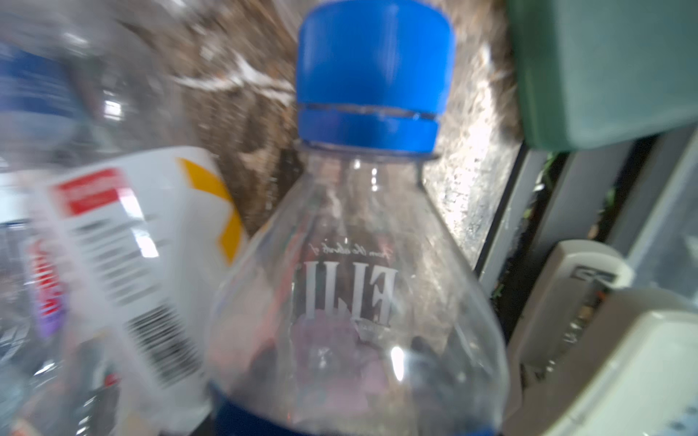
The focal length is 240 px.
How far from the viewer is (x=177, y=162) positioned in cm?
9.5

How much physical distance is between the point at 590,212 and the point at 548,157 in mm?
31

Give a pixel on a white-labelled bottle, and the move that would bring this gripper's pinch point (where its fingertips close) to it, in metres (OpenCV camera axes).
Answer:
[132, 245], offset (-0.070, -0.039, -0.011)

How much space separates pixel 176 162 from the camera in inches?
3.72

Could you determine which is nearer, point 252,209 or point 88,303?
point 88,303

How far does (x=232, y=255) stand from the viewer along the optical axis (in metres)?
0.106

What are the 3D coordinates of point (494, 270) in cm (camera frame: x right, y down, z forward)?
(7.8, 2.9, 12.6)

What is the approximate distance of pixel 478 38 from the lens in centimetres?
10.4

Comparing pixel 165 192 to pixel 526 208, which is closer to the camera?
pixel 165 192

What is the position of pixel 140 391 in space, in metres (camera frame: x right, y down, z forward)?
(-0.073, 0.062, 0.089)

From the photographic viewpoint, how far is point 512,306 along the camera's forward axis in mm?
131

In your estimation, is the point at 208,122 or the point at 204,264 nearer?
the point at 204,264

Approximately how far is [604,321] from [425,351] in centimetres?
7.4

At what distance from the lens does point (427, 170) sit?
120 mm

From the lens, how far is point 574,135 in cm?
8.4

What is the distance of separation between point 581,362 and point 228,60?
0.195 m

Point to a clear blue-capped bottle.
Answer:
[359,287]

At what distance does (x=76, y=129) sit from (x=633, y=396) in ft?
0.669

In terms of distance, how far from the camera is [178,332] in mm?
88
